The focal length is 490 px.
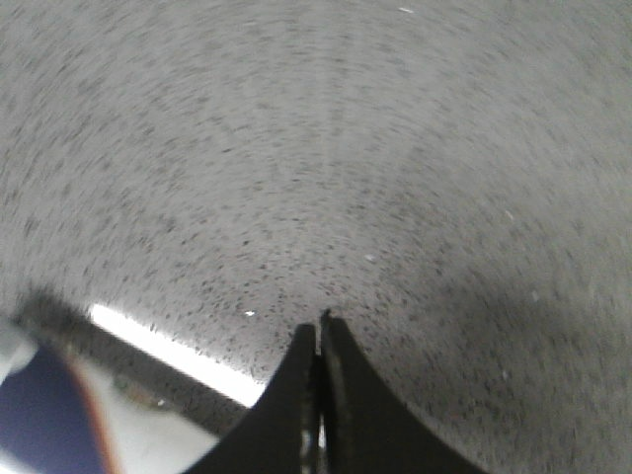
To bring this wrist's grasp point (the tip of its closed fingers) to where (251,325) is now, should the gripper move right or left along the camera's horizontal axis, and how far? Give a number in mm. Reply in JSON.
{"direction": "left", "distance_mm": 35}

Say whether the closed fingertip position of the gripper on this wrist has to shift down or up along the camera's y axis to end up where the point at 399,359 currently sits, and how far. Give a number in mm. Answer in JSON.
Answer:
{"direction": "down", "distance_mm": 36}

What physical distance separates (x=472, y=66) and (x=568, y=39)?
0.056 metres

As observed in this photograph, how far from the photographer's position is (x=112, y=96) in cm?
27.6

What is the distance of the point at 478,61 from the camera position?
0.274 m

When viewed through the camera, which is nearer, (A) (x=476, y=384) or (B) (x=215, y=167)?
(A) (x=476, y=384)

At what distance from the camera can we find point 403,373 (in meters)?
0.246

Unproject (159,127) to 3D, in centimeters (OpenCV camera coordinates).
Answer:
(-8.5, -5.4, 27.2)

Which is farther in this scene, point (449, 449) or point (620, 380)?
point (620, 380)

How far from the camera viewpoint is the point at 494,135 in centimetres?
26.6

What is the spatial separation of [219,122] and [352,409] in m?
0.221

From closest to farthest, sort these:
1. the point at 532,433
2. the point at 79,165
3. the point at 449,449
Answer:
the point at 449,449 < the point at 532,433 < the point at 79,165

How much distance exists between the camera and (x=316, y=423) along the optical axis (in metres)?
0.073

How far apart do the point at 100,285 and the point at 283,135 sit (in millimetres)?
126

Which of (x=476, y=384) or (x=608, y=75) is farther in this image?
(x=608, y=75)

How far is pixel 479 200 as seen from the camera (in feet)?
0.852

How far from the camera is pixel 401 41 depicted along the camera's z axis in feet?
0.908

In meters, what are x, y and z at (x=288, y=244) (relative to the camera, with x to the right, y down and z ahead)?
(-0.013, 0.010, 0.259)

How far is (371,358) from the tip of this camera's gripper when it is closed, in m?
0.139

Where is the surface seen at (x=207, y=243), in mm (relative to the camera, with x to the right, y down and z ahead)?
(-56, 10, 260)

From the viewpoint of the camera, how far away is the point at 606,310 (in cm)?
24.8

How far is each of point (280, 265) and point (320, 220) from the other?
32mm

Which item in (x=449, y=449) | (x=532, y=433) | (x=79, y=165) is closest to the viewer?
(x=449, y=449)

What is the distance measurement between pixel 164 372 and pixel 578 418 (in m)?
0.206

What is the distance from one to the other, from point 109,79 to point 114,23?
35 millimetres

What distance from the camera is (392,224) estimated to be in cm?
25.9

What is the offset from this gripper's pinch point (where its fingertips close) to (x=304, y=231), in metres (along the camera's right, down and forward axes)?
(-0.007, -0.029, 0.143)
